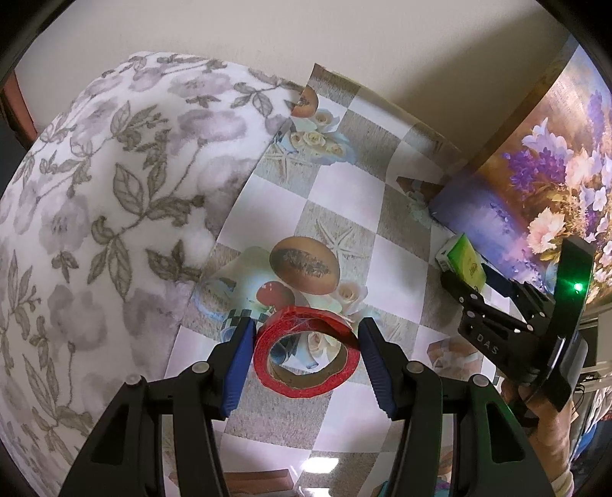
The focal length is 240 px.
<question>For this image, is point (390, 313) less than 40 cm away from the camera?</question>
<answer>Yes.</answer>
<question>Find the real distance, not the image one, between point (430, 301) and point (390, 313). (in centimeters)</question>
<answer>~5.2 cm</answer>
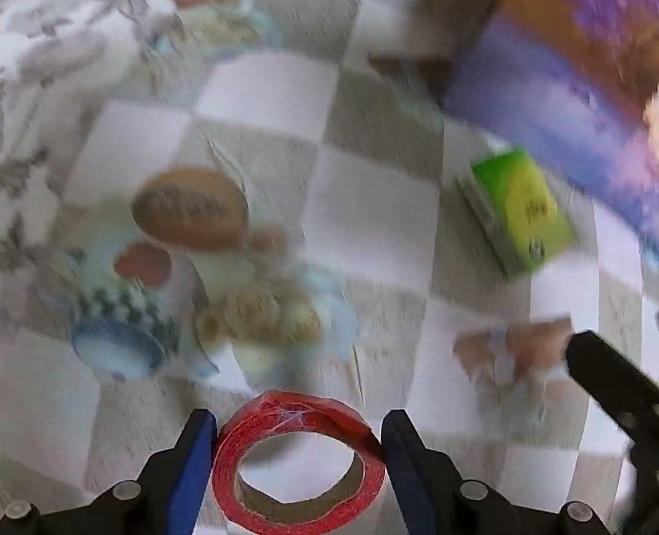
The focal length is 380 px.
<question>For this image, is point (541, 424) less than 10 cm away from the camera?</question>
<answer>No.</answer>
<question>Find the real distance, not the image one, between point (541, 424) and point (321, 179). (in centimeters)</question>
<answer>~17.6 cm</answer>
